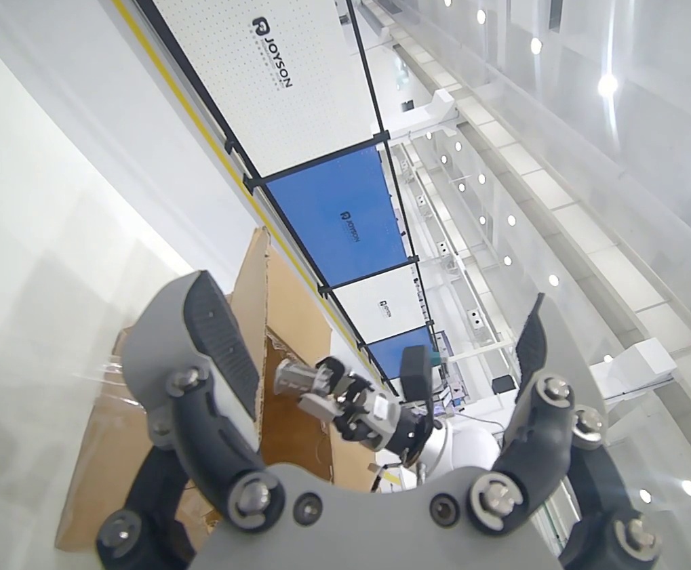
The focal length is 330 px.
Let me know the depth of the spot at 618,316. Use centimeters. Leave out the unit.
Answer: 454.3
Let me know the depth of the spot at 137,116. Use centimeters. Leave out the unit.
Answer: 160.5
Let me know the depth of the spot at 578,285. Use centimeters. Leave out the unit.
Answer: 497.3
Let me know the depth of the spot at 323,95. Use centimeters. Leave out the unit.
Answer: 217.7
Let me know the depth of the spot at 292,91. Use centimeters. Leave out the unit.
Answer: 214.0
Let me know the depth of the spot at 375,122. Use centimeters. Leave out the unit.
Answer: 235.8
